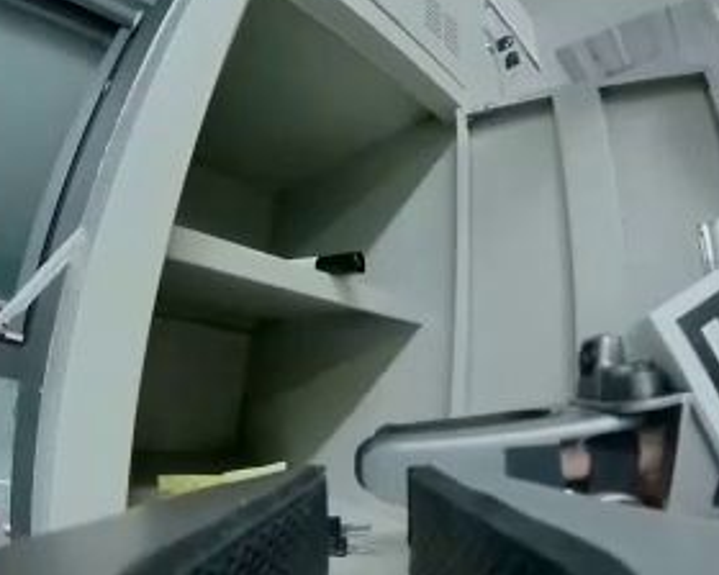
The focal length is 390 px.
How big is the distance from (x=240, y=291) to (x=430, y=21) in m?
0.343

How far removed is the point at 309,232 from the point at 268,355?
0.198 m

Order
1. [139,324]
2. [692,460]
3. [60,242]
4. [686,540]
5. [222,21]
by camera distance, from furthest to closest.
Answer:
[60,242], [222,21], [139,324], [692,460], [686,540]

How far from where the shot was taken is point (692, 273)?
24.3 centimetres

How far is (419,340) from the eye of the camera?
37.7 centimetres

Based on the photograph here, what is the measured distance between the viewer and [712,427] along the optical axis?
96 mm

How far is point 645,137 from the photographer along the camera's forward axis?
28.4 centimetres

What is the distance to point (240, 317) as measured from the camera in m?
0.532

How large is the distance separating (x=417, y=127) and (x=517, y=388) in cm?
33.3

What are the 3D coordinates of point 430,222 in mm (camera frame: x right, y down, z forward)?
(76, -71, 407)

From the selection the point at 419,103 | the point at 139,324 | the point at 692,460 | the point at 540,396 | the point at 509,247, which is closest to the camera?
the point at 692,460

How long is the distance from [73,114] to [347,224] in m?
0.772

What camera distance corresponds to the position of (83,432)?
0.131 meters

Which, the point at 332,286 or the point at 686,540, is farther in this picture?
the point at 332,286

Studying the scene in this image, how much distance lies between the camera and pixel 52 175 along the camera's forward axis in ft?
2.159

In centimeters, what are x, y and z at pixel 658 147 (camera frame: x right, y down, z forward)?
(26.1, -12.4, 27.6)

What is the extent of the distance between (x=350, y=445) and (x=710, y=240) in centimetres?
39.5

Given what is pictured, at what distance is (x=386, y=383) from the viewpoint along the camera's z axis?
396 mm

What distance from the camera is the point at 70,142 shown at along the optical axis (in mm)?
685

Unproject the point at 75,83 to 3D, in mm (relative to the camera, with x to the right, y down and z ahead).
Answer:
(-689, -491, 759)

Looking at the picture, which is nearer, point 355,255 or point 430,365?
point 355,255

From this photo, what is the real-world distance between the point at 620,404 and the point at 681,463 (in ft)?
0.097

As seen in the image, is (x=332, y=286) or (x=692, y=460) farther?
(x=332, y=286)
